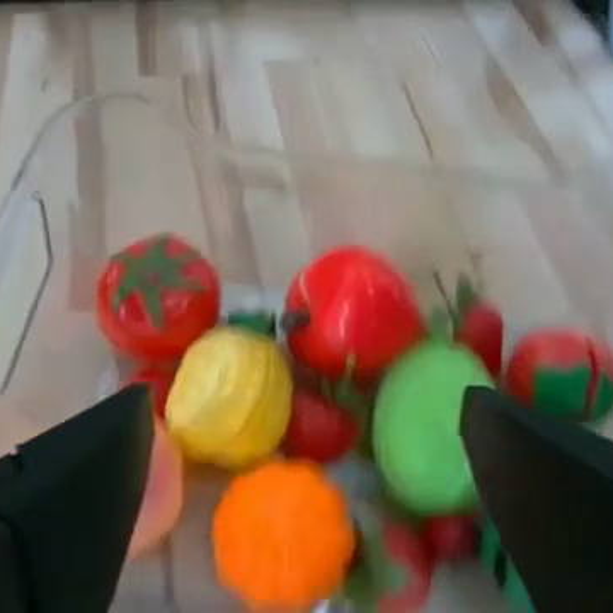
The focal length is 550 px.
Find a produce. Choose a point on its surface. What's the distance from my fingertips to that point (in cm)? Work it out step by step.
Where the fingertips would meet: at (311, 408), depth ≈ 11.0 cm
Produce: at (283, 530), depth ≈ 19.0 cm
Forward = object depth - fingertip depth = 19.0 - 11.0 = 8.0 cm
Right of the fingertips ≈ -0.2 cm
Down from the fingertips ≈ 5.6 cm
Total distance = √(forward² + right² + down²) = √(8.0² + (-0.2)² + 5.6²) = 9.8 cm
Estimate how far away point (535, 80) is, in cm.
40.4
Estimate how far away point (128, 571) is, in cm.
21.6
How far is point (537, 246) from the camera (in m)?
0.320
